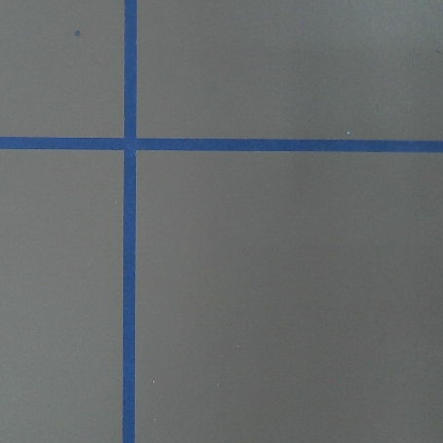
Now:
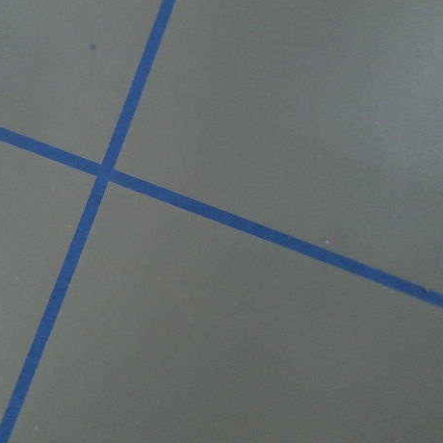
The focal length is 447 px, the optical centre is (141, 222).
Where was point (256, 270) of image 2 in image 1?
[294, 180]
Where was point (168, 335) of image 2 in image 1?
[236, 265]
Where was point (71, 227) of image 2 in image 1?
[119, 203]
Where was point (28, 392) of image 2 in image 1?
[135, 355]
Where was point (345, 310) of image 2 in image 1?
[384, 188]
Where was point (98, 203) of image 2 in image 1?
[134, 173]
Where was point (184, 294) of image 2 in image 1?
[238, 224]
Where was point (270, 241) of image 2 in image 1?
[297, 151]
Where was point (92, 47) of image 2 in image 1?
[77, 33]
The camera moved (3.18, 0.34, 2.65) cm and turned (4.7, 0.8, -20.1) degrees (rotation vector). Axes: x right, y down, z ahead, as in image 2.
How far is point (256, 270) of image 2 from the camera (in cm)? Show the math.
Match in image 1: (294, 180)
Lens distortion: small
Without the rotation = (294, 180) rotated by (-4.7, -0.8, 20.1) degrees = (286, 270)
Parallax in x = 286 - 256 = 30 px
Pixels from centre = 286 - 141 = 145 px
Depth = (focal length * move right - pixels from centre * move ahead) / parallax = (447 * 3.18 - 145 * 2.65) / 30 = (1421.46 - 384.25) / 30 = 1037.21 / 30 = 34.6 cm
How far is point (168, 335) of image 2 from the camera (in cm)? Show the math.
Match in image 1: (236, 265)
Lens distortion: small
Without the rotation = (236, 265) rotated by (-4.7, -0.8, 20.1) degrees = (204, 331)
Parallax in x = 204 - 168 = 36 px
Pixels from centre = 204 - 141 = 63 px
Depth = (focal length * move right - pixels from centre * move ahead) / parallax = (447 * 3.18 - 63 * 2.65) / 36 = (1421.46 - 166.95) / 36 = 1254.51 / 36 = 34.8 cm
